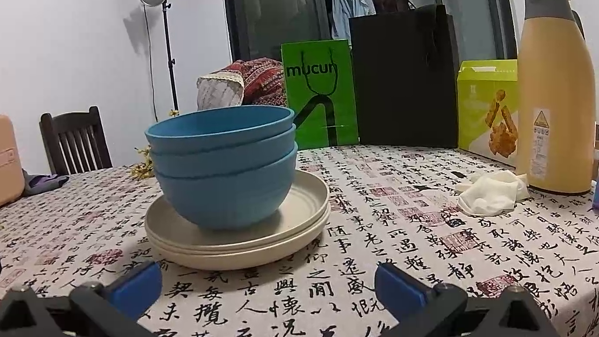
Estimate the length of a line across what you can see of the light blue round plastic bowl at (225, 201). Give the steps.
True span ≈ 12.3 cm
Edges: (173, 207), (293, 180)
Apparent span = √((293 − 173)² + (207 − 180)²) = 123 px
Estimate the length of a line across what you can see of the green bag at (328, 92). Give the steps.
True span ≈ 17.3 cm
Edges: (286, 97), (353, 90)
Apparent span = √((353 − 286)² + (97 − 90)²) = 67 px
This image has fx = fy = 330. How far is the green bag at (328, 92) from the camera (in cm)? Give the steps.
Distance = focal length × true span ÷ apparent span = 330 × 17.3 ÷ 67 = 85.2 cm
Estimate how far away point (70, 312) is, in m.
0.08
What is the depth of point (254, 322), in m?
0.23
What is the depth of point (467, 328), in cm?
7.5
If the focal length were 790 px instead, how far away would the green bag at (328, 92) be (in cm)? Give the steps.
Distance = focal length × true span ÷ apparent span = 790 × 17.3 ÷ 67 = 204.0 cm
